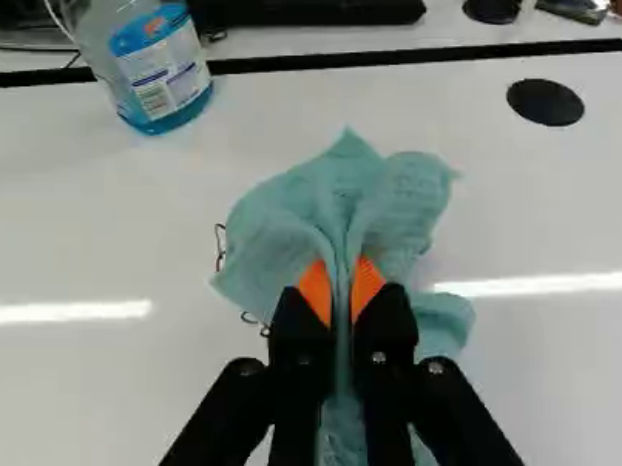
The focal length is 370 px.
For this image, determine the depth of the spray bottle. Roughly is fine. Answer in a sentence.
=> The range from the camera to the spray bottle is 35 centimetres.
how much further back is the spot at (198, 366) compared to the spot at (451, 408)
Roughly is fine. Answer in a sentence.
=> How much farther the spot at (198, 366) is than the spot at (451, 408) from the camera: 17 centimetres.
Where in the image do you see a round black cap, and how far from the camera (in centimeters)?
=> (547, 101), 42 centimetres
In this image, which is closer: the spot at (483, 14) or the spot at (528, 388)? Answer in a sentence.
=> Of the spot at (528, 388) and the spot at (483, 14), the one nearer the lens is the spot at (528, 388).
